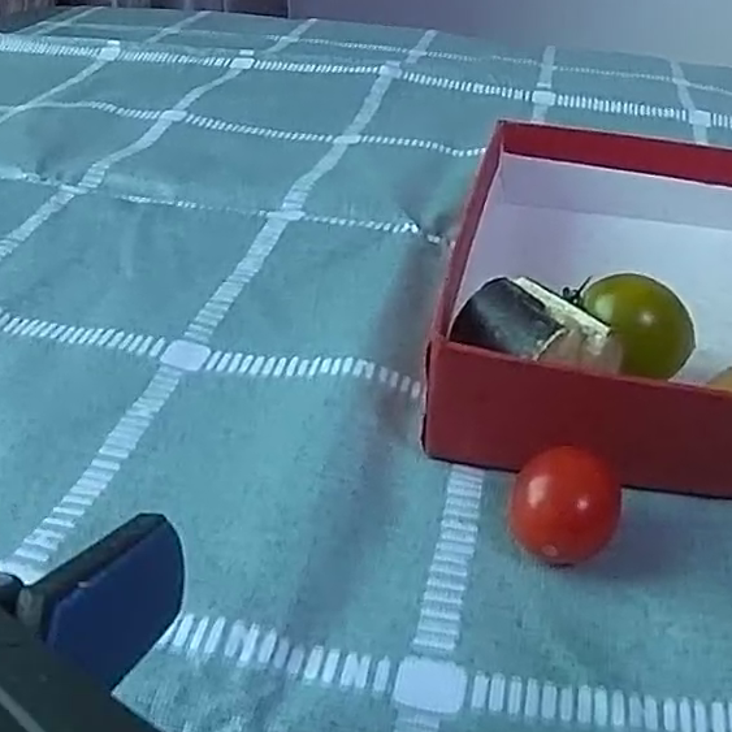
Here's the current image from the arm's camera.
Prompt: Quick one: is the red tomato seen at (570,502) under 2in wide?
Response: yes

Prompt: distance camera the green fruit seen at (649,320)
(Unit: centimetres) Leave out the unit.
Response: 26.5

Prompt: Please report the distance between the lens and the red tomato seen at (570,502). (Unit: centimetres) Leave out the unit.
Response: 20.8

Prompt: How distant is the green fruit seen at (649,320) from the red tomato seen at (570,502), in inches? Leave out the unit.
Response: 2.9

